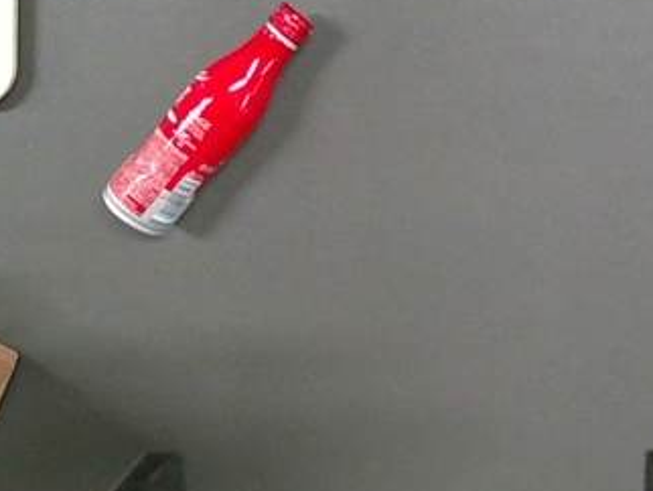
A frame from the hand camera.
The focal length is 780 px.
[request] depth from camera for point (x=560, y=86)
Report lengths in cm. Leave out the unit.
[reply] 54.7
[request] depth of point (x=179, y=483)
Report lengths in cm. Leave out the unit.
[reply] 15.0
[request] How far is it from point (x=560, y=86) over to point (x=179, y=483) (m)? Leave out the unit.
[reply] 0.470
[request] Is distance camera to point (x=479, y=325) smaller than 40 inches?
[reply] Yes
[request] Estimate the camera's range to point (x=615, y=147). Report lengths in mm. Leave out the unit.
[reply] 548
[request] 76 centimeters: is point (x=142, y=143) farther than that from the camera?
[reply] No
